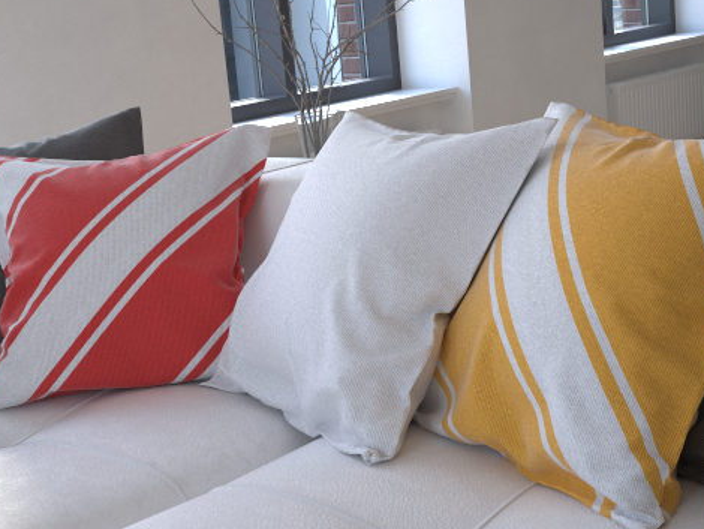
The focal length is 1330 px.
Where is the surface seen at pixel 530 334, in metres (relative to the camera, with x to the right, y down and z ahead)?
(0.21, 0.08, 1.59)

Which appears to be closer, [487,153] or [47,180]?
[487,153]

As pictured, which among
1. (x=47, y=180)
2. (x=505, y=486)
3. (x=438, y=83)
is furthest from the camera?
(x=438, y=83)

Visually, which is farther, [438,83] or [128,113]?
[438,83]

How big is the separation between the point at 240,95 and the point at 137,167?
278cm

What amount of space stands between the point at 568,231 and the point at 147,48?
8.65 ft

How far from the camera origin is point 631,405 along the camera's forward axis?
1487 mm

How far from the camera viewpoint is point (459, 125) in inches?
210

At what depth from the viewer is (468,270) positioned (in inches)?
69.2

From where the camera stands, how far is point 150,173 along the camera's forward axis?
2.21 m

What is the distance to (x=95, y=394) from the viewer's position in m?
2.15

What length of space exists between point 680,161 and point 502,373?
33cm

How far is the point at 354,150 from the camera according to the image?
1961mm

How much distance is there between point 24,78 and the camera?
12.1 feet

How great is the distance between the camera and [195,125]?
13.7 feet

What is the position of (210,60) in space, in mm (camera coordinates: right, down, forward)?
(-451, -647, 4216)

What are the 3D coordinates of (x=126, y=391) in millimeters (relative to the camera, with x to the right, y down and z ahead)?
(-366, 207, 2131)

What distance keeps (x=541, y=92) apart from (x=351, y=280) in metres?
4.01

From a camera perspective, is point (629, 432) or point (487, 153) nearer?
point (629, 432)

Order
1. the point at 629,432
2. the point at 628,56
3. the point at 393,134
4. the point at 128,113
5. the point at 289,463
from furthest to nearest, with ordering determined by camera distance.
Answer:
1. the point at 628,56
2. the point at 128,113
3. the point at 393,134
4. the point at 289,463
5. the point at 629,432

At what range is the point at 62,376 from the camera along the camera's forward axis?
2096mm

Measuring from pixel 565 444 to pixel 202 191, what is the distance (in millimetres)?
910

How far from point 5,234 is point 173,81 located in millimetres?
1919
